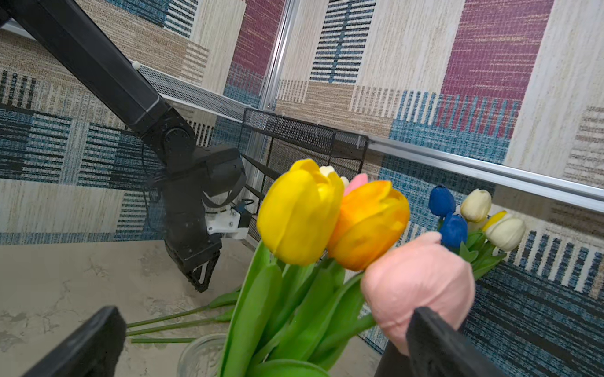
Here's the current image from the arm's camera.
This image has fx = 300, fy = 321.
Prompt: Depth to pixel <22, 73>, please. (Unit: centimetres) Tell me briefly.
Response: Depth: 51.2 centimetres.

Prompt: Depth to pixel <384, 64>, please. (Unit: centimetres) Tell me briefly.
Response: Depth: 70.4 centimetres.

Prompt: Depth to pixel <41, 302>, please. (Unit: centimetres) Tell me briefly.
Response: Depth: 43.6 centimetres.

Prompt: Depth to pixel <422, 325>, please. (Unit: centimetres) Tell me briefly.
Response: Depth: 9.6 centimetres.

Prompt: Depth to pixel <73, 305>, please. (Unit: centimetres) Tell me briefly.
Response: Depth: 45.6 centimetres.

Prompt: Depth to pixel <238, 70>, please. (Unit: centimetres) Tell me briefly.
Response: Depth: 85.7 centimetres.

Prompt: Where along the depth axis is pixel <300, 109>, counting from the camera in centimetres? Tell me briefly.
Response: 87.1 centimetres, roughly.

